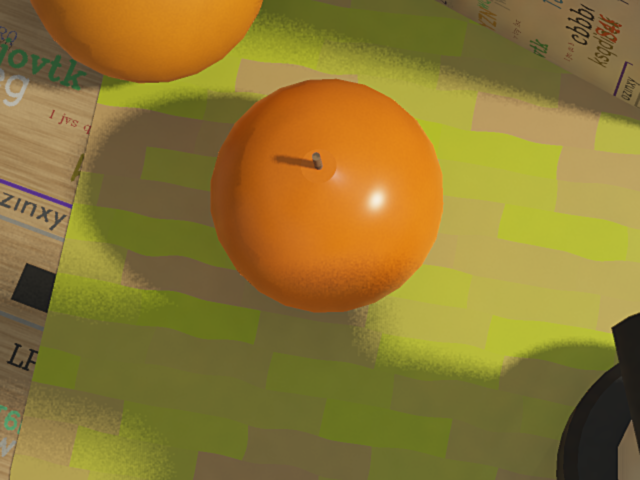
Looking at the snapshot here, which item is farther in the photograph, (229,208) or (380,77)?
(380,77)

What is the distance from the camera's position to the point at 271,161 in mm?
440

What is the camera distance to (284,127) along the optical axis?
44.3 cm

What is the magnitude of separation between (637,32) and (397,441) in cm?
15.2

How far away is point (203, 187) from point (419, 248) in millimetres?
93

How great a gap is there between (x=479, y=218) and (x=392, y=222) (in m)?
0.07

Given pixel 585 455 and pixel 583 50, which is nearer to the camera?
pixel 585 455

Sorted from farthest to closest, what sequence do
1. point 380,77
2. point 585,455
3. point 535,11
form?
point 380,77 → point 535,11 → point 585,455

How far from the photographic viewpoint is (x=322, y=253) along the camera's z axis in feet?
1.44

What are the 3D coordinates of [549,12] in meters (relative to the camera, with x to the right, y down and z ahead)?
(0.074, -0.073, 0.471)

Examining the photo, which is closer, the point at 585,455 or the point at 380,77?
the point at 585,455

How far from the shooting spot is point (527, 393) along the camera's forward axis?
48.5cm

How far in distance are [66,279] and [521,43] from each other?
0.581 ft

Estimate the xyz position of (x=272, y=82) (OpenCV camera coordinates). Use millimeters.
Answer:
(-17, -55, 517)

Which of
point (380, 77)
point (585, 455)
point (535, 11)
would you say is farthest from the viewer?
point (380, 77)

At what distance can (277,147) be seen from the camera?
1.447ft

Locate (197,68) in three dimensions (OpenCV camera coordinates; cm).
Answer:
(-4.0, -5.7, 48.5)

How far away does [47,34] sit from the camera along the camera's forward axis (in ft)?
1.73

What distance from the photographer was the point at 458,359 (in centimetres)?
48.9

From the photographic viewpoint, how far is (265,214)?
440mm

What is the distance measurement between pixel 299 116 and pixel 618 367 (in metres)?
0.12

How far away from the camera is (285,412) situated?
0.49m

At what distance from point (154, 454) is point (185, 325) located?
0.146 ft
